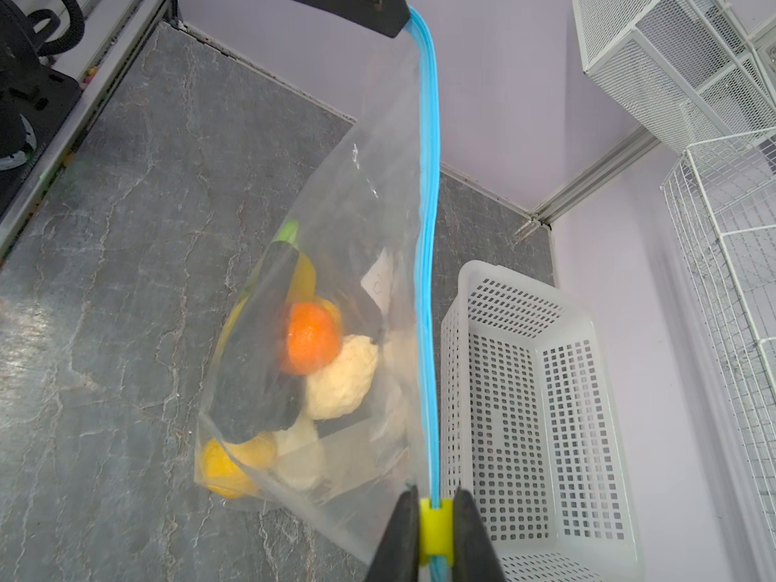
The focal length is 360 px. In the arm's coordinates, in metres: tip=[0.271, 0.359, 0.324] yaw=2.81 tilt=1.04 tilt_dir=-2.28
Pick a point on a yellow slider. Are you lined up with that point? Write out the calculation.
Yellow slider: pixel (435, 524)
Where the gripper would land if lowered straight down: (429, 511)
Error right in the image ≈ -0.004 m
Error up in the image ≈ -0.003 m
Image right, in the arm's axes = (cos(yaw), sin(yaw)) = (cos(2.81), sin(2.81)) = (-0.946, 0.326)
Image up, in the arm's axes = (-sin(yaw), cos(yaw)) = (-0.326, -0.946)
Move = error right × image right + error up × image up = -0.004 × (-0.946, 0.326) + (-0.003) × (-0.326, -0.946) = (0.005, 0.002) m
Target = tip + move = (0.271, 0.359) + (0.005, 0.002) = (0.276, 0.361) m
Length of the move = √(0.005² + 0.002²) = 0.005 m
Lined up (within 0.02 m)? 0.005 < 0.02, so yes
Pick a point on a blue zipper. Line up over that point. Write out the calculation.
Blue zipper: pixel (428, 222)
Where the gripper would land if lowered straight down: (429, 511)
Error right in the image ≈ -0.015 m
Error up in the image ≈ 0.067 m
Image right, in the arm's axes = (cos(yaw), sin(yaw)) = (cos(2.81), sin(2.81)) = (-0.946, 0.326)
Image up, in the arm's axes = (-sin(yaw), cos(yaw)) = (-0.326, -0.946)
Move = error right × image right + error up × image up = -0.015 × (-0.946, 0.326) + 0.067 × (-0.326, -0.946) = (-0.008, -0.068) m
Target = tip + move = (0.271, 0.359) + (-0.008, -0.068) = (0.263, 0.291) m
Length of the move = √((-0.008)² + (-0.068)²) = 0.068 m
Lined up already (within 0.02 m)? 0.068 ≥ 0.02, so no
